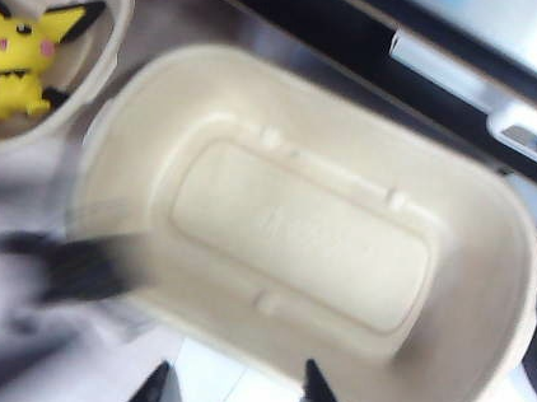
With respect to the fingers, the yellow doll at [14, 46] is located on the left.
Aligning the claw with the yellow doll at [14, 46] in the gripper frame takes 12.8 centimetres left and 2.2 centimetres down.
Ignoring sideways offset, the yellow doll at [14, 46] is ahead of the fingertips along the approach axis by 19.1 centimetres.
